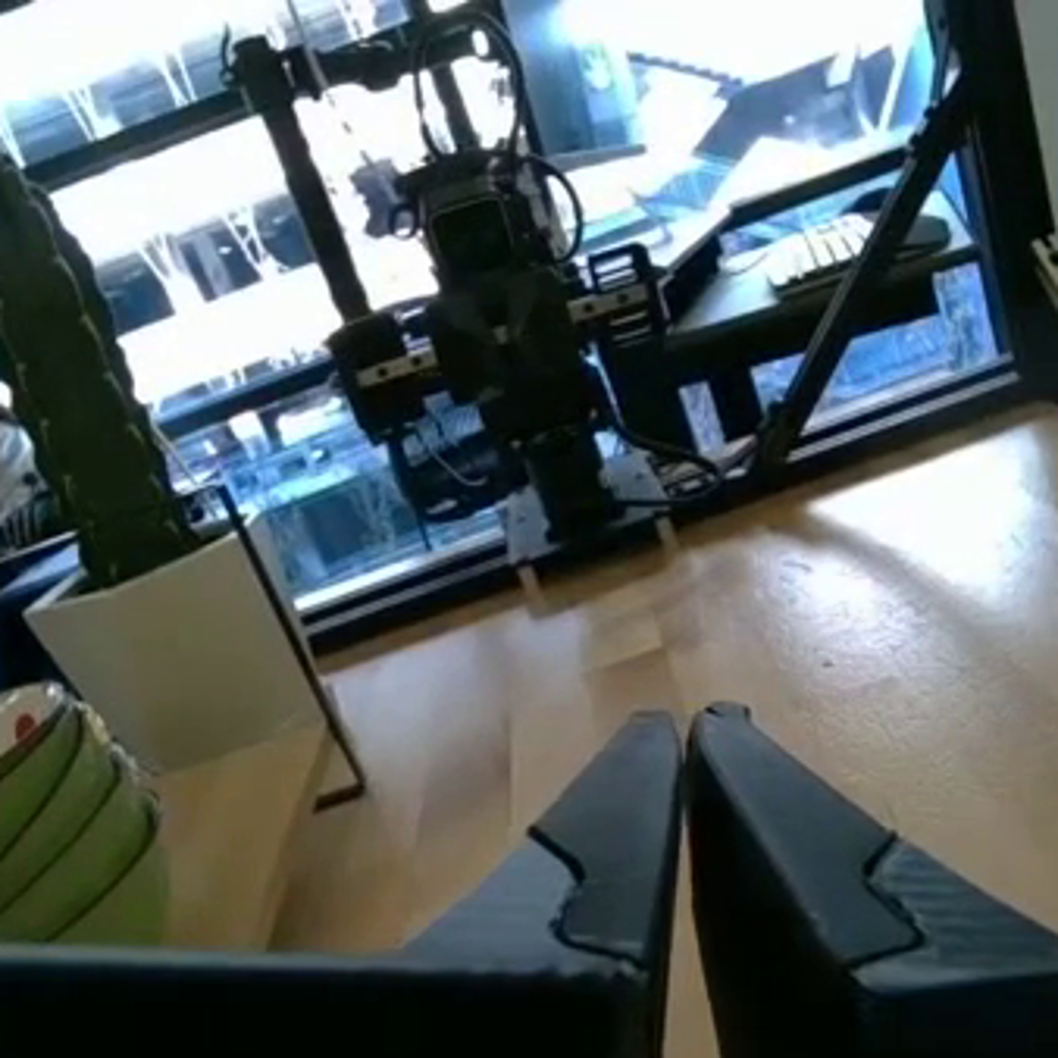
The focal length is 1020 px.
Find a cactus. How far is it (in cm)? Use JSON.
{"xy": [32, 286], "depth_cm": 52.1}
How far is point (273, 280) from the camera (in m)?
3.172
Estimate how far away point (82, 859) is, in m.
0.298
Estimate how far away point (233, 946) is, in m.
0.362
